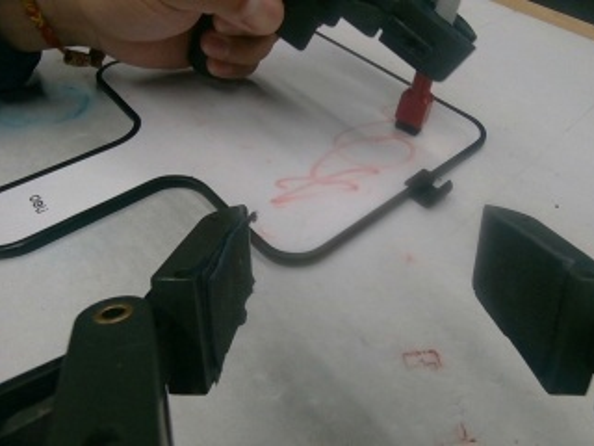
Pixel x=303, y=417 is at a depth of 5.2 inches.
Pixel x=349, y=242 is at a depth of 7.1 inches.
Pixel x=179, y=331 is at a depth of 2.9 inches.
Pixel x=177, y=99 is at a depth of 9.8 inches.
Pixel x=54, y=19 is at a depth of 8.5 inches.
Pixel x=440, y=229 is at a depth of 7.4 inches.
